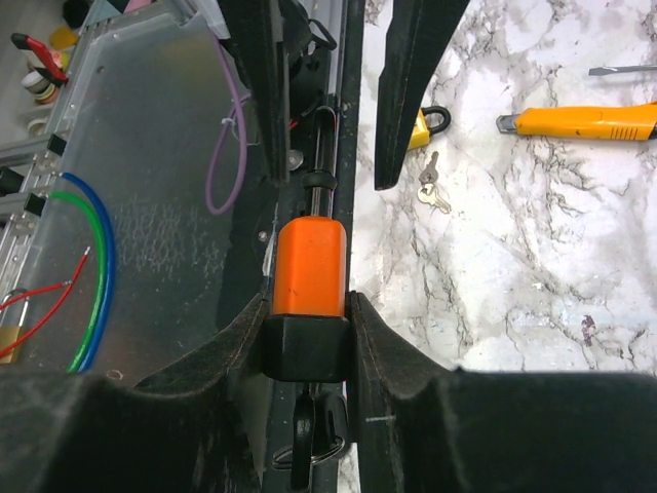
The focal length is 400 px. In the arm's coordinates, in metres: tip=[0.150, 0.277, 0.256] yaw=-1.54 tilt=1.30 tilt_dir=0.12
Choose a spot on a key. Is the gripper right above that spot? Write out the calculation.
Key: pixel (427, 194)
Going straight down, the gripper lands at: (417, 375)
Gap right in the picture ≈ 0.030 m
Gap up in the picture ≈ 0.178 m
Picture right, in the arm's axes = (cos(yaw), sin(yaw)) = (cos(-1.54), sin(-1.54)) = (0.031, -1.000)
Picture up, in the arm's axes = (-sin(yaw), cos(yaw)) = (1.000, 0.031)
Move = gap right × picture right + gap up × picture up = 0.030 × (0.031, -1.000) + 0.178 × (1.000, 0.031) = (0.179, -0.024) m
New position = tip + move = (0.150, 0.277) + (0.179, -0.024) = (0.329, 0.253) m
Length of the move = √(0.179² + (-0.024)²) = 0.181 m
Lined up (within 0.02 m)? 0.181 ≥ 0.02, so no
